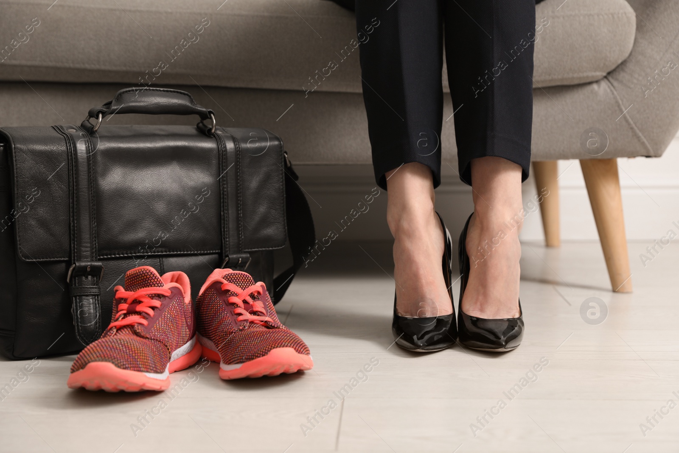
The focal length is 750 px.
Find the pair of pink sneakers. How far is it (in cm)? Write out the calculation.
Pixel: (188, 333)
Endpoints: (76, 358), (292, 331)
Size in the image = sqrt((292 - 76)**2 + (358 - 331)**2) = 218 px
True size ~ 25.2 cm
Distance = focal length * true size / size in the image = 750 * 25.2 / 218 = 86.7 cm
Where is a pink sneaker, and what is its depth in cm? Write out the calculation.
Pixel: (142, 336)
Endpoints: (98, 389), (188, 278)
Size in the image = sqrt((188 - 98)**2 + (389 - 278)**2) = 143 px
True size ~ 16.2 cm
Distance = focal length * true size / size in the image = 750 * 16.2 / 143 = 85.0 cm
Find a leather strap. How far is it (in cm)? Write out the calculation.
Pixel: (83, 237)
Endpoints: (77, 127), (89, 343)
Size in the image = sqrt((89 - 77)**2 + (343 - 127)**2) = 216 px
True size ~ 27.1 cm
Distance = focal length * true size / size in the image = 750 * 27.1 / 216 = 94.1 cm
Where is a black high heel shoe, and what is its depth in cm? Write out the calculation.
Pixel: (429, 325)
Endpoints: (417, 351), (450, 233)
Size in the image = sqrt((450 - 417)**2 + (351 - 233)**2) = 123 px
True size ~ 15.5 cm
Distance = focal length * true size / size in the image = 750 * 15.5 / 123 = 94.5 cm
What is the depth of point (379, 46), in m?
0.965
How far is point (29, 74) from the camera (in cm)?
119.3
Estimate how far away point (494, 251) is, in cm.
96.0
